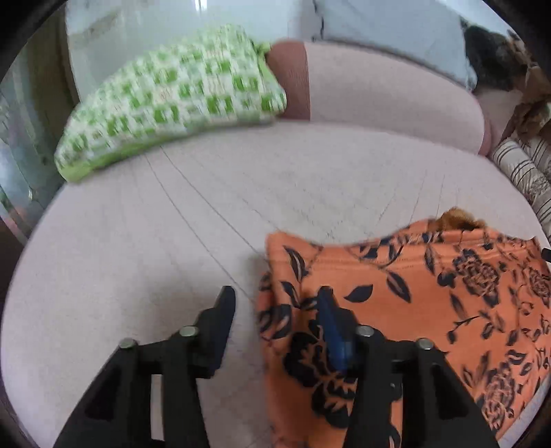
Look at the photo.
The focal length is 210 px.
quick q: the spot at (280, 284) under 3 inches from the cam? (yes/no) no
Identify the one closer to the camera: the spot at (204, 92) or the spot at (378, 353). the spot at (378, 353)
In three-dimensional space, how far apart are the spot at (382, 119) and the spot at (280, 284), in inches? 19.7 inches
